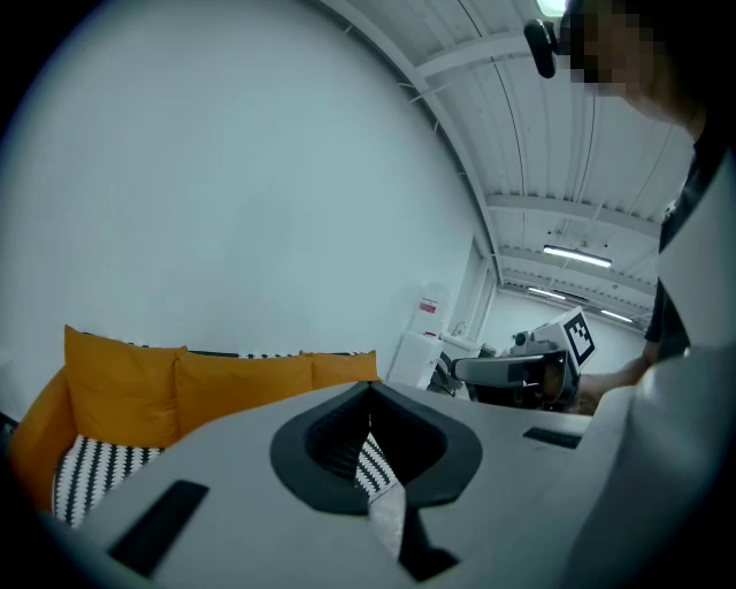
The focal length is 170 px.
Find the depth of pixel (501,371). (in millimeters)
About 143 millimeters.
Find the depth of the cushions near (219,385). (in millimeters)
About 436 millimeters.
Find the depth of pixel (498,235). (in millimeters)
About 2974 millimeters.
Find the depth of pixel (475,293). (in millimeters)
About 3589 millimeters.
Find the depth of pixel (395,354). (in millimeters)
About 1566 millimeters.
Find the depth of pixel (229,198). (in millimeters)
About 516 millimeters.
